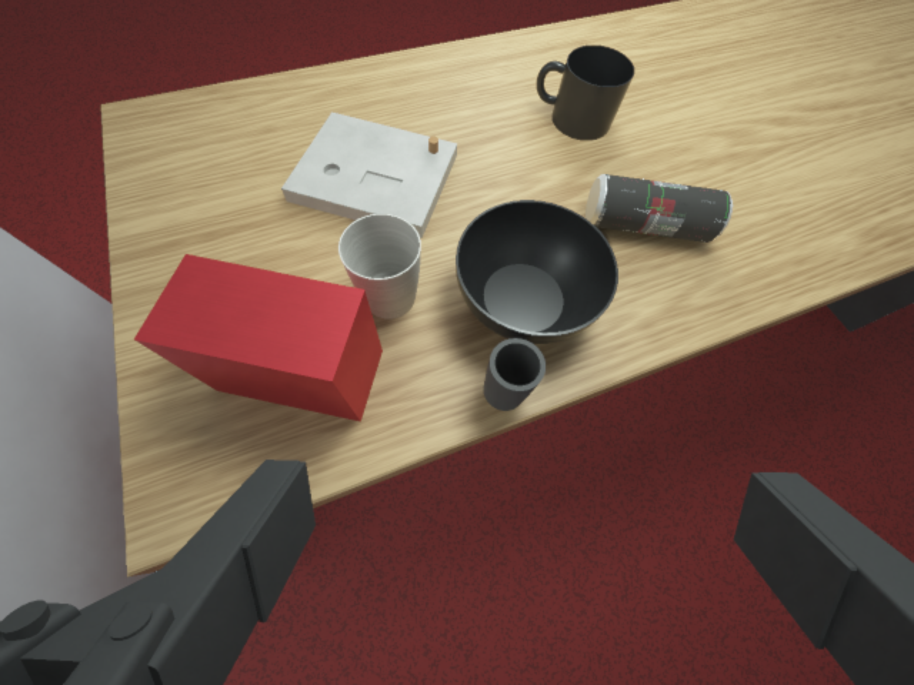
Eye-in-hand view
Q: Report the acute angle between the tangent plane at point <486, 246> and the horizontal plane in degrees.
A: 59
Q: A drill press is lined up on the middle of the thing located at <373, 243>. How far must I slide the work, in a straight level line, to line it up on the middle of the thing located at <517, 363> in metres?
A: 0.14
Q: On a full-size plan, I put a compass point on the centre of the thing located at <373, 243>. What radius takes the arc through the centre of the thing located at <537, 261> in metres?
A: 0.13
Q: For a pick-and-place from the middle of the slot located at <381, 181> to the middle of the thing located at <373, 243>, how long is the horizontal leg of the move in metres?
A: 0.13
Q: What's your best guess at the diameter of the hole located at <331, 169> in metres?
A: 0.02
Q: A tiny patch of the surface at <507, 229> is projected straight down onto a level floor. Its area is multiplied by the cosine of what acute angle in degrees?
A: 66
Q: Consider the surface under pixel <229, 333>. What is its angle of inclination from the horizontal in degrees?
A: 0
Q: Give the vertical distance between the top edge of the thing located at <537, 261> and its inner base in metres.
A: 0.06
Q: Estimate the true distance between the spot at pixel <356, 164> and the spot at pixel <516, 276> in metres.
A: 0.22
